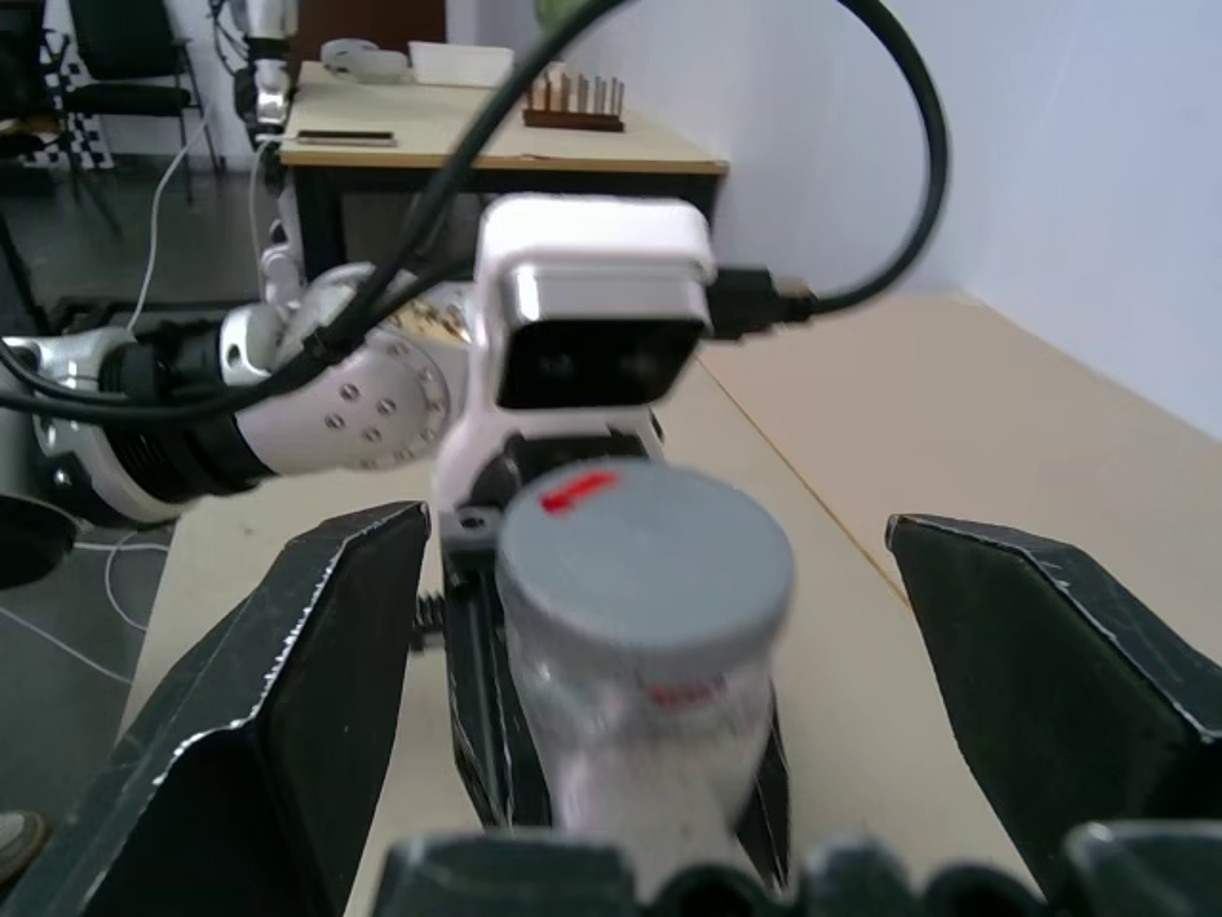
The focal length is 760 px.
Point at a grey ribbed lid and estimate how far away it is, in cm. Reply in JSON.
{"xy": [646, 572], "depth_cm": 11.1}
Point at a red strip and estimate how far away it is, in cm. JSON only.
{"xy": [562, 501], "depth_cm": 13.0}
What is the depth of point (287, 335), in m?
0.257
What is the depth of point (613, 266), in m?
0.151
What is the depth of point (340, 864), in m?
0.069
